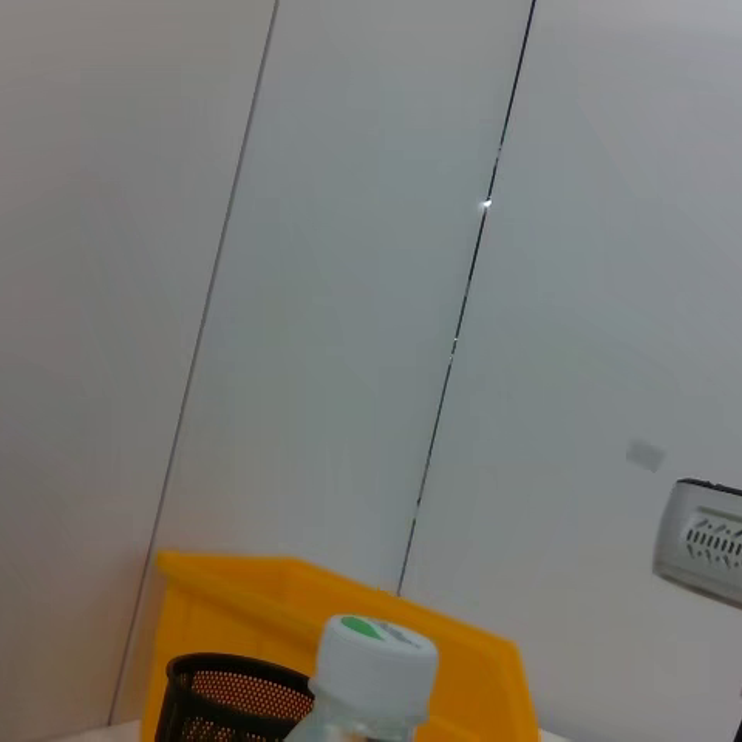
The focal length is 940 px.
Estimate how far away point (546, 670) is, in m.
0.89
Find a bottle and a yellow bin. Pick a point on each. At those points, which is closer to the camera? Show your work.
Bottle: at (376, 665), depth ≈ 24.1 cm
Yellow bin: at (255, 606), depth ≈ 54.3 cm
Depths: 24.1 < 54.3
Closer: bottle
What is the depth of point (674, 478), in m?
0.85
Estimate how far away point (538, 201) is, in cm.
94.5
